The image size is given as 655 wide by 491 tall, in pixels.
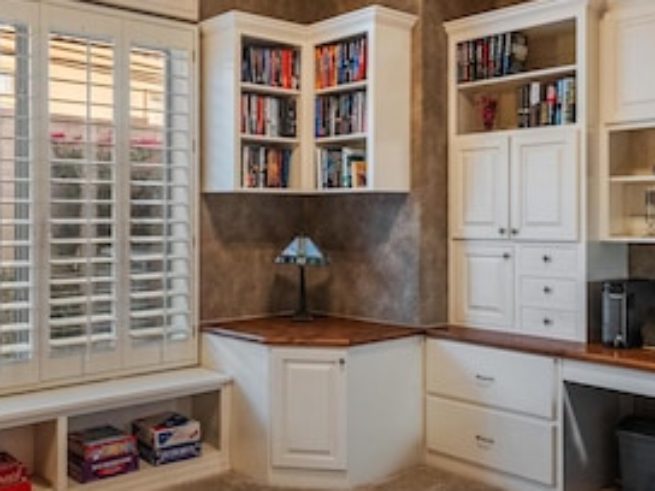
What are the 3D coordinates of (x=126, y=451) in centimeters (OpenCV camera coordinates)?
(-96, 98, 336)

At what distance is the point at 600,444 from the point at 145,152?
263 centimetres

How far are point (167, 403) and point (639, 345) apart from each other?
90.5 inches

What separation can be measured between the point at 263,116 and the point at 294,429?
167 cm

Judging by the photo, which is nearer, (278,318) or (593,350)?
(593,350)

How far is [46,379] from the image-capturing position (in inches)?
130

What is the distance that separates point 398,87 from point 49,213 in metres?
1.93

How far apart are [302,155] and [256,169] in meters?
0.33

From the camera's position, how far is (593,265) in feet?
12.4

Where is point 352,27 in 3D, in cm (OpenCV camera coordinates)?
(10, -114, 396)

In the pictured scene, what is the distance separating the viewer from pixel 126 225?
3.59 m

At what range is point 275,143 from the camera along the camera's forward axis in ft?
13.6

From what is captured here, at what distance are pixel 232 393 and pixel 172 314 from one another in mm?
525

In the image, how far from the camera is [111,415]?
3.65 metres

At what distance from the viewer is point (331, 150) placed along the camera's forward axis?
4.26 metres

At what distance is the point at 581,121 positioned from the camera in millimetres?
3725

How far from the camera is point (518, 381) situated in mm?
3660

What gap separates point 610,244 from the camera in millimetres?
3924

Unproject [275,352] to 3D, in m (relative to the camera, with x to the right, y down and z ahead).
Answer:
(-0.27, 0.53, 3.64)

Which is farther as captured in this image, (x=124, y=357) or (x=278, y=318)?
(x=278, y=318)
